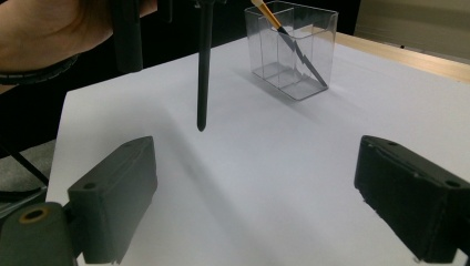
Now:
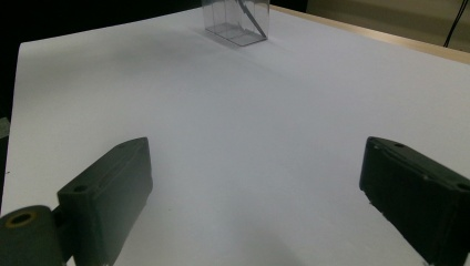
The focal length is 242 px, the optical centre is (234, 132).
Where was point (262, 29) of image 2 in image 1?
[322, 78]
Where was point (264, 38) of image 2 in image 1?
[324, 87]
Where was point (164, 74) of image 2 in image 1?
[209, 145]
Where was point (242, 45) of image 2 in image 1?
[298, 99]
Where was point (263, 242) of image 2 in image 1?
out of view
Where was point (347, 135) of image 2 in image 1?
out of view
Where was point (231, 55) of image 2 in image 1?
[286, 115]
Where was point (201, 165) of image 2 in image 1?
out of view
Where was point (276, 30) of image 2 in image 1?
[337, 72]
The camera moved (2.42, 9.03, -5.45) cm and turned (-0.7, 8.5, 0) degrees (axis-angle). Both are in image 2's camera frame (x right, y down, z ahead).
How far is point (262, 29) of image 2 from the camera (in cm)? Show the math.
In image 1: (322, 78)
Lens distortion: small
With the camera's turn undone = (322, 78) rotated by (0.7, -8.5, 0) degrees = (283, 77)
Disparity in y = 77 − 29 = 48 px
Pixels from centre = 77 − 132 = -55 px
Depth = (focal length × move down − pixels from centre × move ahead) / disparity = (242 × 9.03 − (-55) × (-5.45)) / 48 = (2185.26 − 299.75) / 48 = 1885.51 / 48 = 39.3 cm
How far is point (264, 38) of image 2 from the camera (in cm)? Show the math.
In image 1: (324, 87)
Lens distortion: small
With the camera's turn undone = (324, 87) rotated by (0.7, -8.5, 0) degrees = (285, 86)
Disparity in y = 86 − 38 = 48 px
Pixels from centre = 86 − 132 = -46 px
Depth = (focal length × move down − pixels from centre × move ahead) / disparity = (242 × 9.03 − (-46) × (-5.45)) / 48 = (2185.26 − 250.7) / 48 = 1934.56 / 48 = 40.3 cm
